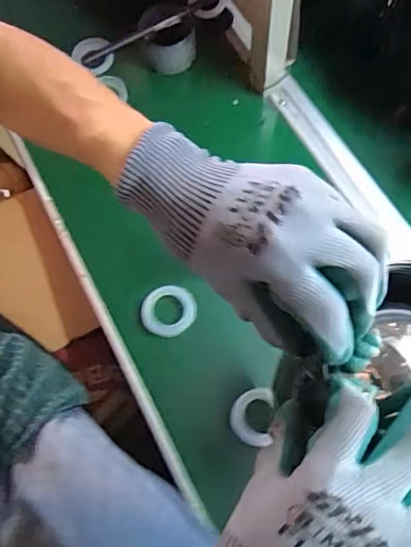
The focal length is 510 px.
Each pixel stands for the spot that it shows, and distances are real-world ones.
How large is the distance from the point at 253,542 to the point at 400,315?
171 mm

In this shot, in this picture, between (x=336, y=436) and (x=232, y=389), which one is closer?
(x=336, y=436)

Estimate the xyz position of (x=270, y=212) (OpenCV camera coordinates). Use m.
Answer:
(0.033, -0.031, 0.257)

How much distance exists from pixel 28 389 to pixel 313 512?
13.94 inches

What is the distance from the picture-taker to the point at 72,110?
0.327 meters

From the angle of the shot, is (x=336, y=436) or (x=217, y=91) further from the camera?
(x=217, y=91)

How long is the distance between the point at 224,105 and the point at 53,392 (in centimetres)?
43.7

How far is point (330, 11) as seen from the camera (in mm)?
664

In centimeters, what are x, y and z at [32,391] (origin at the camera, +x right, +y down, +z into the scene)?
(-17.1, 11.7, 50.6)

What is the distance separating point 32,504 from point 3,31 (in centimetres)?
37.0

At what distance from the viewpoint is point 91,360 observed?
0.640 metres

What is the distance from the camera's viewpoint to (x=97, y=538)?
0.408 metres

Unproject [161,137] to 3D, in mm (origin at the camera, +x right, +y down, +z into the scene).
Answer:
(-26, -83, 310)

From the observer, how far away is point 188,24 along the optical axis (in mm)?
719

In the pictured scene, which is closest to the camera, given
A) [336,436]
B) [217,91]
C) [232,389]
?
[336,436]

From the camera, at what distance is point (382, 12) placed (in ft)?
2.087

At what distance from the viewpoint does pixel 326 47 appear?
692 millimetres

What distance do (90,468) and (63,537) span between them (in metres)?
0.061

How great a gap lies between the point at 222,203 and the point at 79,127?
11.5cm

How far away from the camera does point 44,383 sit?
52.6cm

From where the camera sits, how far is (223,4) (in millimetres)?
717

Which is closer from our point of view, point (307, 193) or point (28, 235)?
point (307, 193)

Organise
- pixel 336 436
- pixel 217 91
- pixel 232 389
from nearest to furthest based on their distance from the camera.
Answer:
pixel 336 436, pixel 232 389, pixel 217 91
